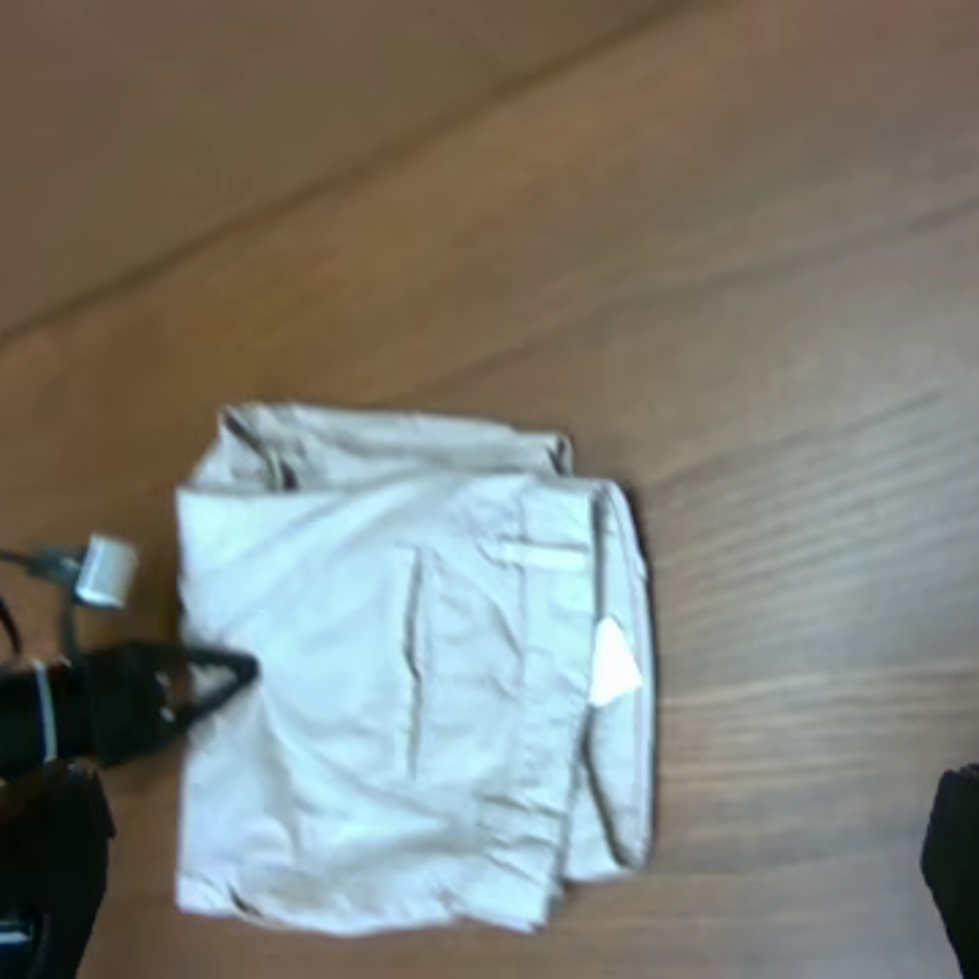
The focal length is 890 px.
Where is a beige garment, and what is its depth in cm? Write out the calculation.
Location: (420, 784)
Edges: (414, 414), (414, 925)
Apparent size = 925 - 414 = 511 px
Real size: about 30.0 cm
Distance from the camera = focal length * real size / apparent size = 890 * 30.0 / 511 = 52.3 cm
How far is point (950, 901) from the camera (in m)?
0.09
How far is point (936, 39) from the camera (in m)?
0.44
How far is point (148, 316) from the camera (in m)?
0.67
